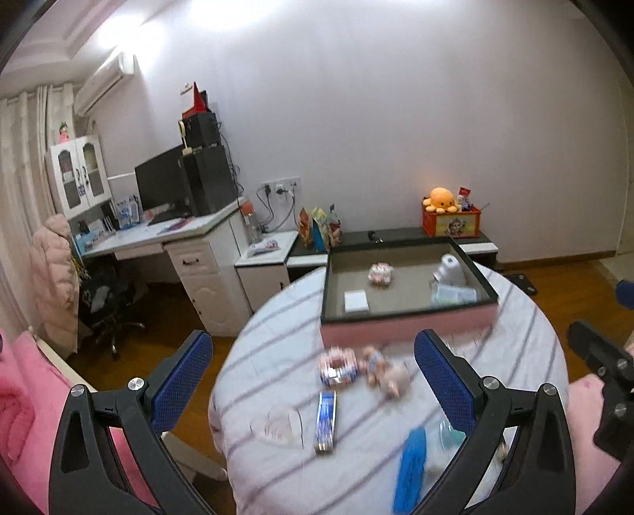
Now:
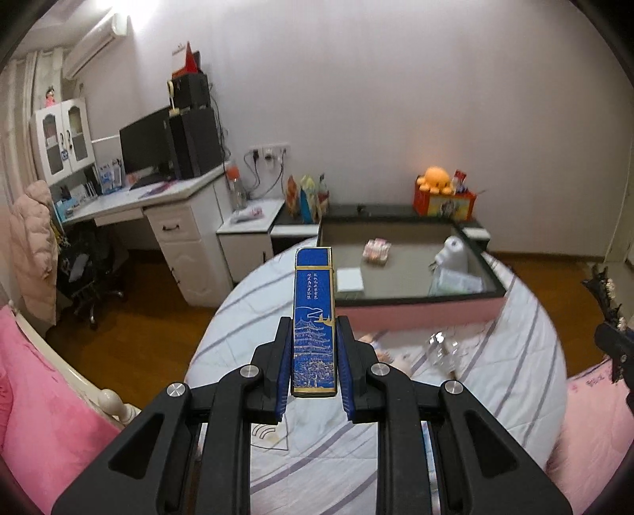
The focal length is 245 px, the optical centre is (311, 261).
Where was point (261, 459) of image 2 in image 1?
[279, 456]
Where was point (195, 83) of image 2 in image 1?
[205, 122]
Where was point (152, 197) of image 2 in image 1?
[171, 233]
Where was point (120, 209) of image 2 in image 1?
[140, 244]
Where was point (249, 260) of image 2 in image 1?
[267, 290]
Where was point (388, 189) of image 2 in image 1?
[396, 213]
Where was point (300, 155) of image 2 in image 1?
[309, 187]
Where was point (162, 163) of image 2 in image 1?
[178, 200]
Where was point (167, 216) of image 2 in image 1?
[186, 251]
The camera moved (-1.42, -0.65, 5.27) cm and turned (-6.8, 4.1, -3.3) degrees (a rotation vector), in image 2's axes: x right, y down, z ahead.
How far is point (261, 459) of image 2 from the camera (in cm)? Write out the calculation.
Match in image 1: (279, 456)
Lens distortion: too large to triangulate
Depth by eye: about 18.1 cm
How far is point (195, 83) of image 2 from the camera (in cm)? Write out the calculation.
Match in image 1: (205, 122)
Lens distortion: too large to triangulate
Depth by eye: about 92.3 cm
